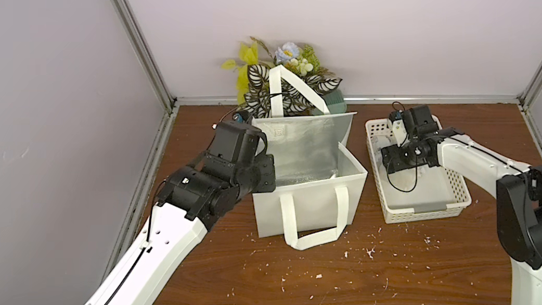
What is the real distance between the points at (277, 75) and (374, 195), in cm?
42.0
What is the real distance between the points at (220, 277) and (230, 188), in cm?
44.8
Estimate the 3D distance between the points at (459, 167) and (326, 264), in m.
0.40
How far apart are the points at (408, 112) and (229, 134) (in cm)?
43.3
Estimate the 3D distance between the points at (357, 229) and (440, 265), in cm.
21.3
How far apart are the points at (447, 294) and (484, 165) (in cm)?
38.7
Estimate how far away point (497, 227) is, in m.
0.59
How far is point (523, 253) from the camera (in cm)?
53.8
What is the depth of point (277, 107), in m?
0.81
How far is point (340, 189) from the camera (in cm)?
76.7
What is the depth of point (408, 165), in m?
0.92
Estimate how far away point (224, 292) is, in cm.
85.1
